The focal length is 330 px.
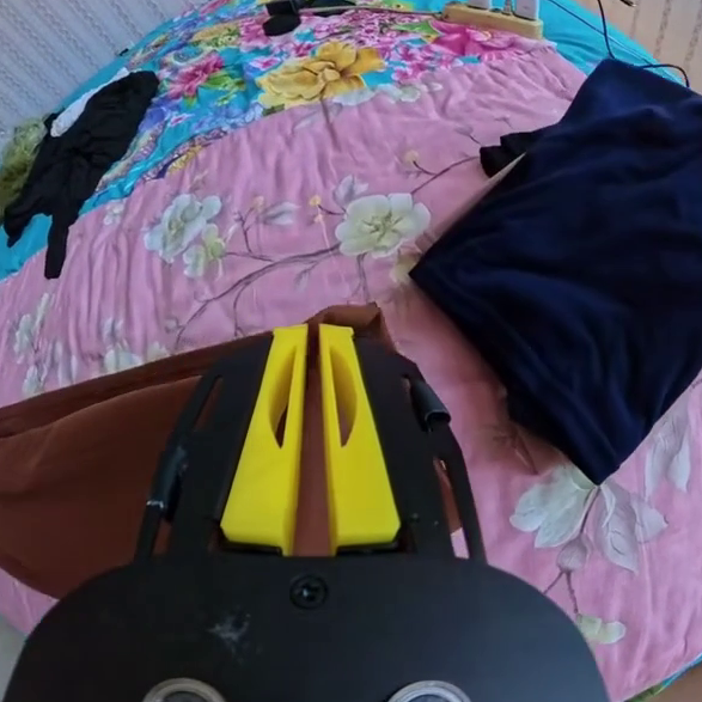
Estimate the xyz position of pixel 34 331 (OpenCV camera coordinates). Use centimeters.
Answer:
(-66.2, -2.9, 50.2)

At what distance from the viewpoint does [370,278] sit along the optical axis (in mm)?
371

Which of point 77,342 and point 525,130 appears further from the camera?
point 77,342

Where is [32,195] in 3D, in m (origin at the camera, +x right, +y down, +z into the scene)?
(-0.948, -0.460, 0.641)

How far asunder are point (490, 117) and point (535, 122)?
0.067 m

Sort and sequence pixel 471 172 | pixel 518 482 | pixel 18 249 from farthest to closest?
pixel 18 249 > pixel 471 172 > pixel 518 482

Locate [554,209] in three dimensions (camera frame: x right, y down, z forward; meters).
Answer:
(0.183, -0.120, 0.253)

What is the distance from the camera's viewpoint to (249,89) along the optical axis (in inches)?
21.14

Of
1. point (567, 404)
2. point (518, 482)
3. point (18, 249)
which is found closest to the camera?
point (567, 404)

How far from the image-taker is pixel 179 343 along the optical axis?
40.4 centimetres

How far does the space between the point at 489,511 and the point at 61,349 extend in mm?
702

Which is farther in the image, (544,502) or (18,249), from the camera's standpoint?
(18,249)

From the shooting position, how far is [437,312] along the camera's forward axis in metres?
0.347

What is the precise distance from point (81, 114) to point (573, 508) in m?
1.446

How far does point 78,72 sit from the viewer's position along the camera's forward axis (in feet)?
3.086

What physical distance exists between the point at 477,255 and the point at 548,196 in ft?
0.282

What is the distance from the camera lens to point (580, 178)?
23.7cm

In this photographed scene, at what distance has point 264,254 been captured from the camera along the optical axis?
1.329 ft

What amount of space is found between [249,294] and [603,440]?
394 mm

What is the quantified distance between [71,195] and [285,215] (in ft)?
2.139

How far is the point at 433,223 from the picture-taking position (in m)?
0.367

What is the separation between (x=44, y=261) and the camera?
22.16 inches
